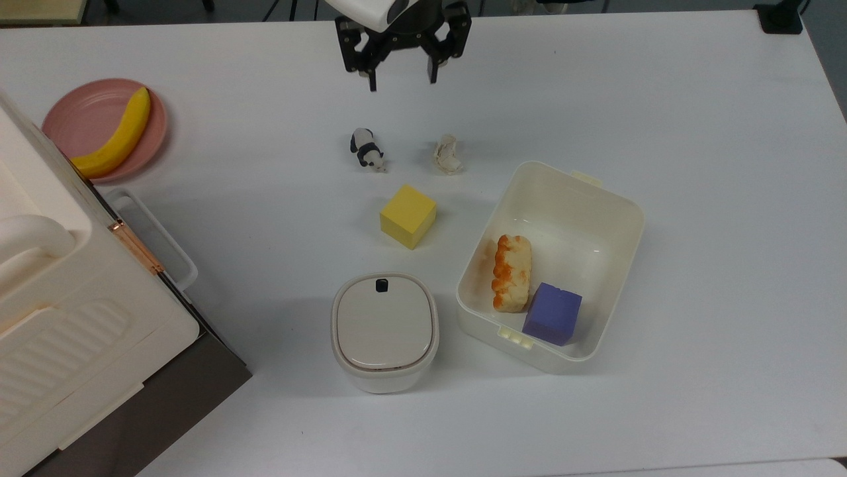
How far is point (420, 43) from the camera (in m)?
0.624
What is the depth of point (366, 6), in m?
0.491
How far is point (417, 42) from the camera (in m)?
0.634
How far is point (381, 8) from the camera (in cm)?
49.0
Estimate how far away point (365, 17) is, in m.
0.495
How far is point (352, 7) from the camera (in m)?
0.495
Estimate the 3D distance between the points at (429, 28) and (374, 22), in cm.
13.7
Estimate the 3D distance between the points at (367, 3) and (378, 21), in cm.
1.7
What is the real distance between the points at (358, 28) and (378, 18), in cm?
12.2
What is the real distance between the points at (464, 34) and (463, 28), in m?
0.010
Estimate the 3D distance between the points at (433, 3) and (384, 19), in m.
0.083
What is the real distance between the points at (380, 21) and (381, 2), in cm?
1.5
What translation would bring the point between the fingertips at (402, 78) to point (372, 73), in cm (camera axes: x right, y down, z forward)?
-3.3, 0.5, -3.8
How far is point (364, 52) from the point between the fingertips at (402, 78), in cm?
6.6
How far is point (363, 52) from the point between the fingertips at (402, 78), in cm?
6.7
